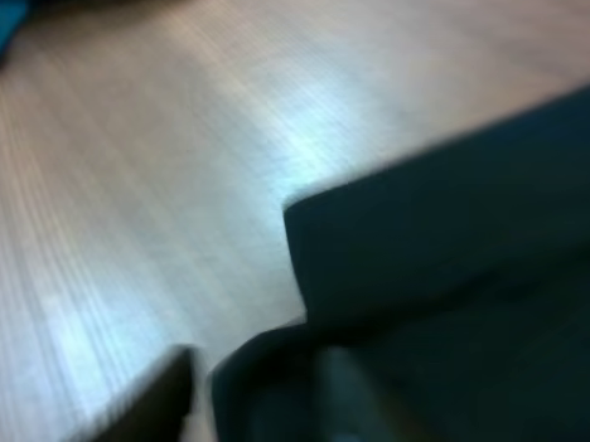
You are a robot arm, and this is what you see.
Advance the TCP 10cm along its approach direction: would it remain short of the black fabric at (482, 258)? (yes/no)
No
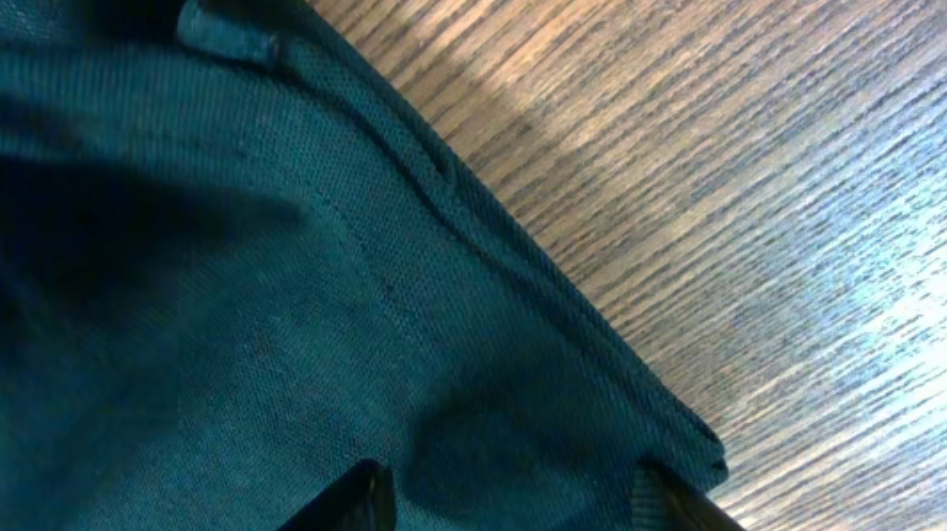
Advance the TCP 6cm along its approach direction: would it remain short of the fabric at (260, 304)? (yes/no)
No
